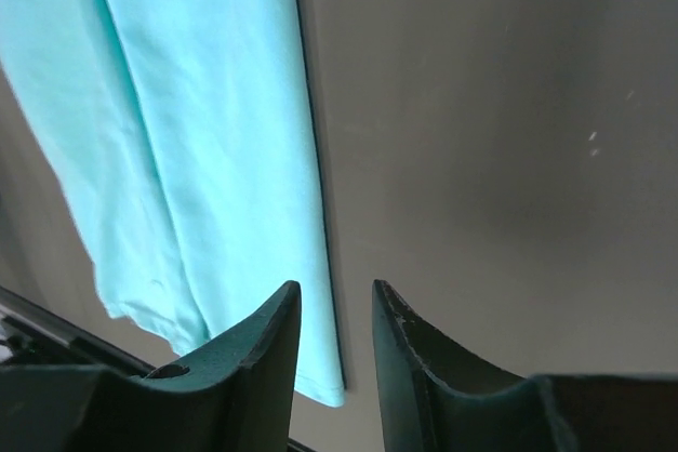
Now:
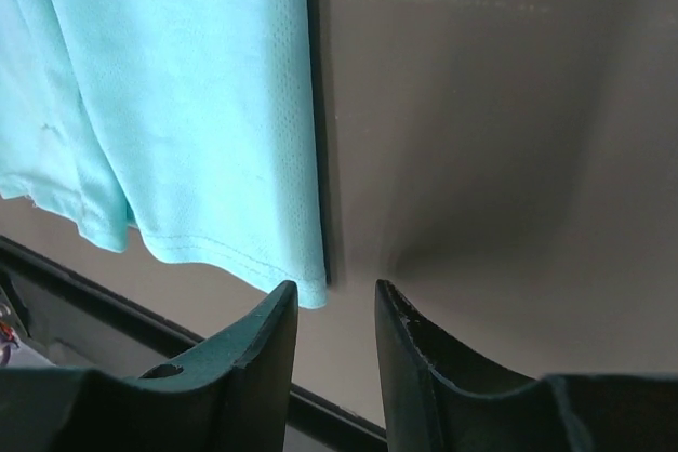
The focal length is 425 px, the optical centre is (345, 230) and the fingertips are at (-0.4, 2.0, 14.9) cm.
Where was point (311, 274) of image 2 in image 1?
[333, 385]
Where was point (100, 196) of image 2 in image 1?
[189, 326]
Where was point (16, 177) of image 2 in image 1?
[123, 305]
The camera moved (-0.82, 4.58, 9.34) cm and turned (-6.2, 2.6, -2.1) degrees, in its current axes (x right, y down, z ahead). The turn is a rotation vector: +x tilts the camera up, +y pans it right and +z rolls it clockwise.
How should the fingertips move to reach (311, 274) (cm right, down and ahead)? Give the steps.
In image 1: (333, 385)
Lens distortion: small
With the camera's turn undone = (333, 385) rotated by (6.2, -2.6, 2.1) degrees = (310, 334)
Parallax in y = 334 - 274 = 60 px
Pixels from centre = 334 - 230 = 104 px
Depth = (focal length * move down - pixels from centre * move ahead) / parallax = (425 * 4.58 - 104 * 9.34) / 60 = (1946.5 - 971.36) / 60 = 975.14 / 60 = 16.3 cm
Right of the camera = (x - centre x) * depth / focal length = (311 - 345) * 16.3 / 425 = -1.3 cm
Down from the camera = (y - centre y) * depth / focal length = (274 - 230) * 16.3 / 425 = 1.7 cm
Offset = (right, down, depth) - fingertips = (-1.3, 1.7, 16.3) - (-0.4, 2.0, 14.9) = (-0.9, -0.3, 1.4) cm
Would closing now pinch that exact spot? maybe
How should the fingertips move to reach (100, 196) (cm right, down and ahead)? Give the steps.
In image 1: (189, 326)
Lens distortion: small
With the camera's turn undone = (189, 326) rotated by (6.2, -2.6, 2.1) degrees = (167, 274)
Parallax in y = 274 - 196 = 78 px
Pixels from centre = 274 - 230 = 44 px
Depth = (focal length * move down - pixels from centre * move ahead) / parallax = (425 * 4.58 - 44 * 9.34) / 78 = (1946.5 - 410.96) / 78 = 1535.54 / 78 = 19.7 cm
Right of the camera = (x - centre x) * depth / focal length = (100 - 345) * 19.7 / 425 = -11.4 cm
Down from the camera = (y - centre y) * depth / focal length = (196 - 230) * 19.7 / 425 = -1.6 cm
Offset = (right, down, depth) - fingertips = (-11.4, -1.6, 19.7) - (-0.4, 2.0, 14.9) = (-11.0, -3.6, 4.8) cm
Would closing now pinch that exact spot? no
